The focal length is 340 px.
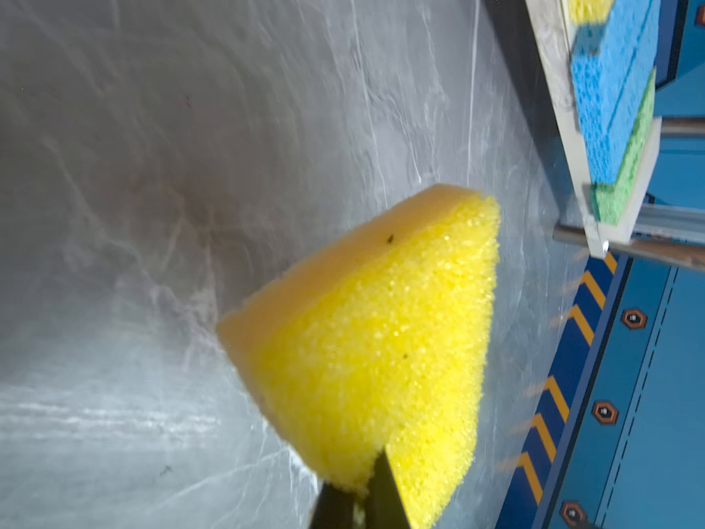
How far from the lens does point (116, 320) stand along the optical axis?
11.8 centimetres

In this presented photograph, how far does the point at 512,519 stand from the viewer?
0.707 meters

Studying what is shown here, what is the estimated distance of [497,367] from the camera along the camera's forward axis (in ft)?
1.449

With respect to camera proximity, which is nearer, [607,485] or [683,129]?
[683,129]

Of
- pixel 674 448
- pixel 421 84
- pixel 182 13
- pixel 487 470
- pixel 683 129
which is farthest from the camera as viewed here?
pixel 674 448

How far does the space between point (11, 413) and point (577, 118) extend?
1.028 ft

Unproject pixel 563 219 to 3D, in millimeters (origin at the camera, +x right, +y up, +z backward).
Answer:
(322, 65, -514)

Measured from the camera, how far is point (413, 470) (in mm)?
98

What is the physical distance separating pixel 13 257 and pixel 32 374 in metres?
0.035

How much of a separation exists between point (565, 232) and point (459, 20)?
0.373m

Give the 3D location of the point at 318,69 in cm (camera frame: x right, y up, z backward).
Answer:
(-1.5, 8.1, -15.1)

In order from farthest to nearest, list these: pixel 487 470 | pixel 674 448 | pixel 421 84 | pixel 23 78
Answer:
pixel 674 448 > pixel 487 470 > pixel 421 84 > pixel 23 78

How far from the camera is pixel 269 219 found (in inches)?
5.96

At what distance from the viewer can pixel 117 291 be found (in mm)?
117

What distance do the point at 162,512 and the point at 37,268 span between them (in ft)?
0.358

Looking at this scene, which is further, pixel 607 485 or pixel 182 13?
pixel 607 485

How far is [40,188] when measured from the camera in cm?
9.7

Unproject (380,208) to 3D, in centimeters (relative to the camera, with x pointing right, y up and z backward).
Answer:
(1.6, 3.1, -20.2)

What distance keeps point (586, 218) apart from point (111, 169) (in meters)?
0.415

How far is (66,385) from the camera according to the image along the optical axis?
113mm

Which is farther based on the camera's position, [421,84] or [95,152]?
[421,84]

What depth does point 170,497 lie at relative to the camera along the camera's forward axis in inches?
5.86
